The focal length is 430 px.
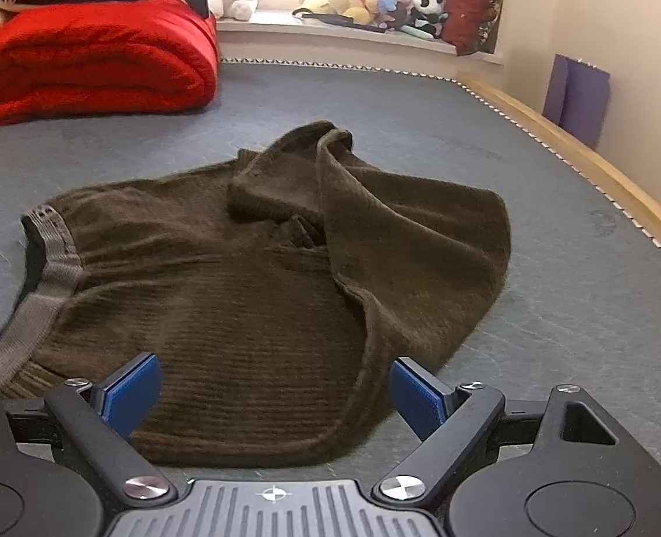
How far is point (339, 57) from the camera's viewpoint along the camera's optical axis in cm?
144.7

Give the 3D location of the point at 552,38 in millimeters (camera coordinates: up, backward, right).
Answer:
(948, -1484, 967)

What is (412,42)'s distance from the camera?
4.782 ft

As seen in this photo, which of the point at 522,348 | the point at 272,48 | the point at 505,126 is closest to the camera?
the point at 522,348

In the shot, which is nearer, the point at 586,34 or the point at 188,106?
the point at 188,106

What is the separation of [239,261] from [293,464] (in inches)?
8.73

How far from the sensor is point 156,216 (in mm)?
479

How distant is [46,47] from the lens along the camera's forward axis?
2.343 ft

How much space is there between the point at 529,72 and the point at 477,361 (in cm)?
163.1

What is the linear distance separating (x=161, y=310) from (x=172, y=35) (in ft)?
2.31

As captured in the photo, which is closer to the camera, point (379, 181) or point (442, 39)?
point (379, 181)

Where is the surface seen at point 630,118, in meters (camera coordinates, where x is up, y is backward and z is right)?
(0.498, -1.174, 1.050)

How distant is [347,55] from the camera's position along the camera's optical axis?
1.45 meters

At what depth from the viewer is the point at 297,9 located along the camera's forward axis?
62.20 inches

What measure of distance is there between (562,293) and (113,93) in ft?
3.12

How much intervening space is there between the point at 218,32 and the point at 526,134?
1.04m

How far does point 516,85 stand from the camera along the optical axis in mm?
1592

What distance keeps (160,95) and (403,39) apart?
99.0cm

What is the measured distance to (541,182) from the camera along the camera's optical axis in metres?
0.82

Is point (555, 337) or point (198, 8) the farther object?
point (198, 8)

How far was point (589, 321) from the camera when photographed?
479 millimetres

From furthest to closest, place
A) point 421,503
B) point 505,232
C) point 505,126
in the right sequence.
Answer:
1. point 505,126
2. point 505,232
3. point 421,503

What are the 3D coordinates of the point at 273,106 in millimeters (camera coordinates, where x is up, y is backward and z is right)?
(388, -987, -131)
